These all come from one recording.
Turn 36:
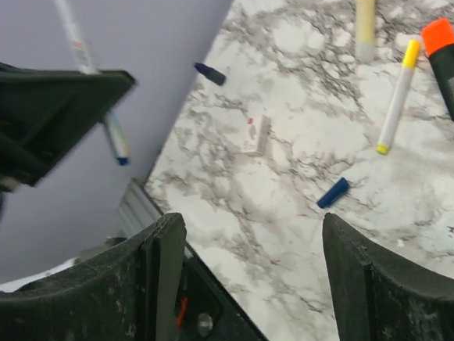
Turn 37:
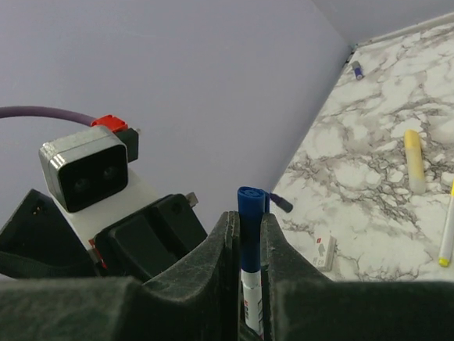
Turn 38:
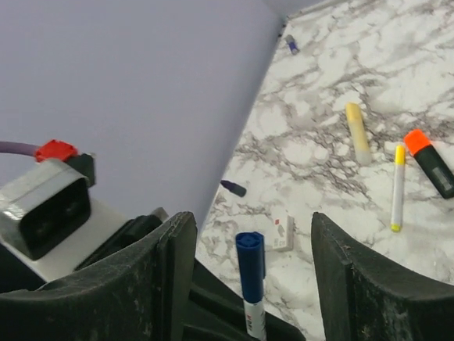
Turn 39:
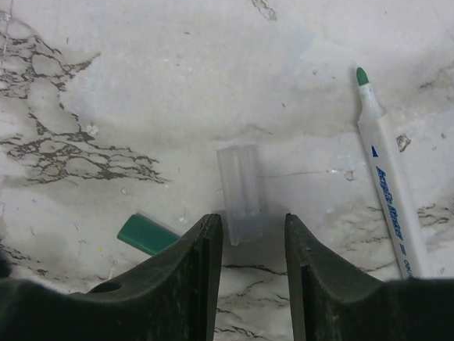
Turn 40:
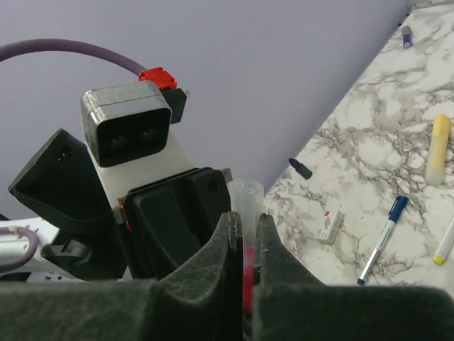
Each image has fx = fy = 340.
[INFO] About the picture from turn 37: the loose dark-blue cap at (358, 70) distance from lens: 75.1 centimeters
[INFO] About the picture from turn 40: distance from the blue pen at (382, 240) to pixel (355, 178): 14.6 centimeters
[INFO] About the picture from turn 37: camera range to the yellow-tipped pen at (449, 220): 39.7 centimeters
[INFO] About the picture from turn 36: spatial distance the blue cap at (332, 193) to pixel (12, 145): 28.4 centimeters
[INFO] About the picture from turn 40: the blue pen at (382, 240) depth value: 45.0 centimeters
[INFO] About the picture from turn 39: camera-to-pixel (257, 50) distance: 13.6 centimeters
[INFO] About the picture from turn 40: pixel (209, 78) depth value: 71.7 centimeters
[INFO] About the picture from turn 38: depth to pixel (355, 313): 7.2 centimeters
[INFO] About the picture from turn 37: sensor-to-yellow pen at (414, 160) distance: 48.0 centimeters
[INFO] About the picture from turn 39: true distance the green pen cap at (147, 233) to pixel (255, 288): 5.6 centimeters
